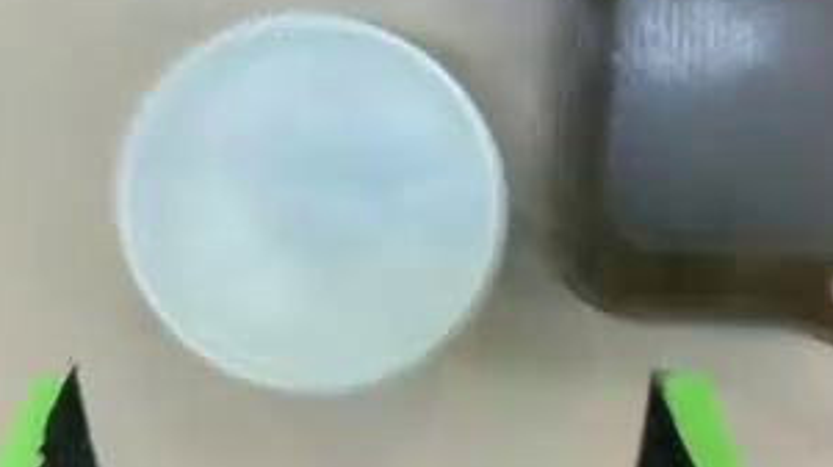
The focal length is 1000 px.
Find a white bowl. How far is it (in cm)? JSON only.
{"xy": [311, 175], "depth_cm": 33.5}
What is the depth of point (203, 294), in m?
0.316
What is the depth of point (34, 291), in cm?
35.5
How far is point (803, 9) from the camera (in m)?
0.310
